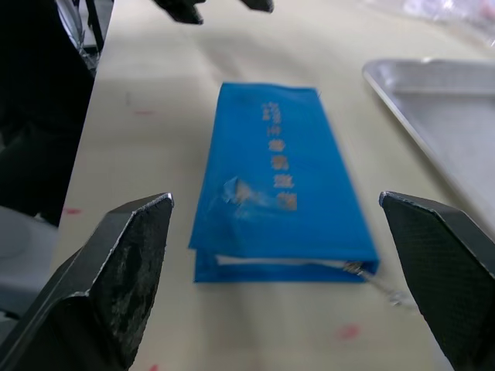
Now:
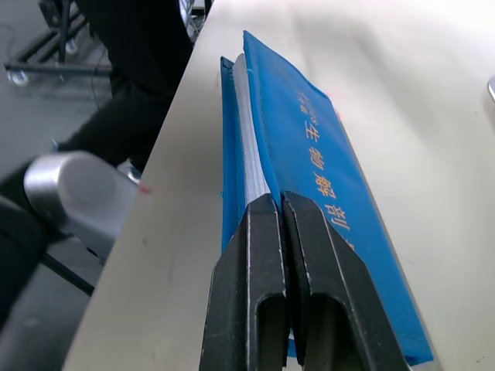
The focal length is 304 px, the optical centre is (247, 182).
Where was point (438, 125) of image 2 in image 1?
[339, 108]
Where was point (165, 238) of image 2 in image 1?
hidden
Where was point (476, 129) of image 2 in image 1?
[367, 107]
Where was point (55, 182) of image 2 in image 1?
out of view
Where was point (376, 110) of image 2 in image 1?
hidden
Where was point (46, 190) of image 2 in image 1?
out of view
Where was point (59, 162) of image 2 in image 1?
out of view
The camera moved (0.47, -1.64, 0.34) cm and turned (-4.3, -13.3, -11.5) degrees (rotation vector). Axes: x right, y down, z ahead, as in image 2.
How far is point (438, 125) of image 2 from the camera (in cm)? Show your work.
In image 1: (339, 108)
Lens distortion: small
Without the rotation = (339, 108) rotated by (4.3, 13.3, 11.5) degrees = (444, 104)
Parallax in y = 104 - 125 = -21 px
Pixels from centre = 104 - 182 = -78 px
Depth = (focal length · move down - pixels from centre · move ahead) / parallax = (304 · (-1.64) - (-78) · 0.34) / (-21) = (-498.56 - (-26.52)) / (-21) = -472.04 / (-21) = 22.5 cm
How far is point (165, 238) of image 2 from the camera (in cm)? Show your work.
In image 1: hidden, so can't triangulate
Depth by eye ≈ 15.6 cm
